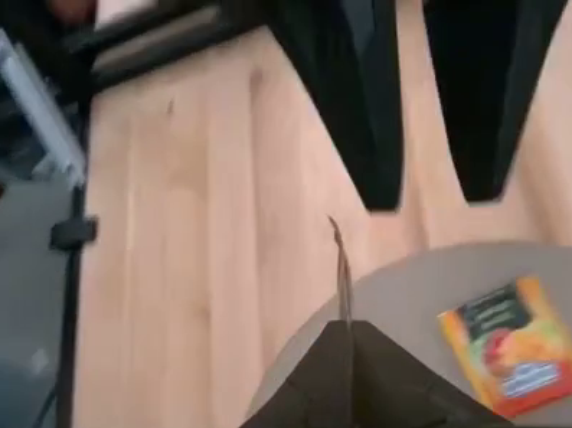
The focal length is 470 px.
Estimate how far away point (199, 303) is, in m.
0.398
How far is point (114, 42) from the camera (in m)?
0.505
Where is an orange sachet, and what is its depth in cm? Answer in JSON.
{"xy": [513, 346], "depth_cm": 29.6}
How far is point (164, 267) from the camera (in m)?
0.423
